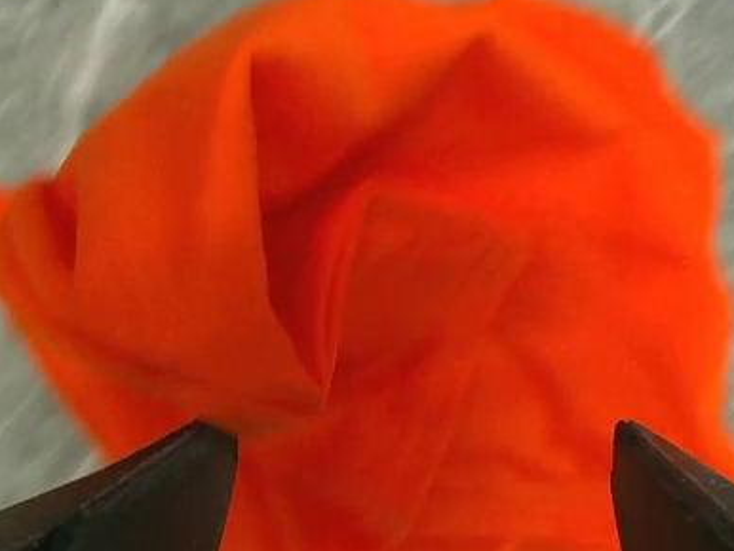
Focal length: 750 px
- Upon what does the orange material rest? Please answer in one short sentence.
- The orange material rests on a grey surface.
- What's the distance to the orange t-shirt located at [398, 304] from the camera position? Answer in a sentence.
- The camera is separated from the orange t-shirt located at [398, 304] by 25.9 cm.
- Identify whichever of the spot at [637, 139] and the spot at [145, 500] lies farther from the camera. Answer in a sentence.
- Of the pair the spot at [637, 139] and the spot at [145, 500], the one farther out is the spot at [637, 139].
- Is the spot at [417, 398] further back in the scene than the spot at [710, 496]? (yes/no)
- yes
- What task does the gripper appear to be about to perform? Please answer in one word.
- Grasping
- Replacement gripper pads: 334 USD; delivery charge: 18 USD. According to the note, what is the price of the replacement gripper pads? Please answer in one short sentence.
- The replacement gripper pads cost 334 USD.
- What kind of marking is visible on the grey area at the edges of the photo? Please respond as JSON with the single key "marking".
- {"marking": "pale streaks"}
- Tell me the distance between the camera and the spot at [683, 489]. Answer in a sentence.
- The spot at [683, 489] appears at a camera distance of 9.8 cm.
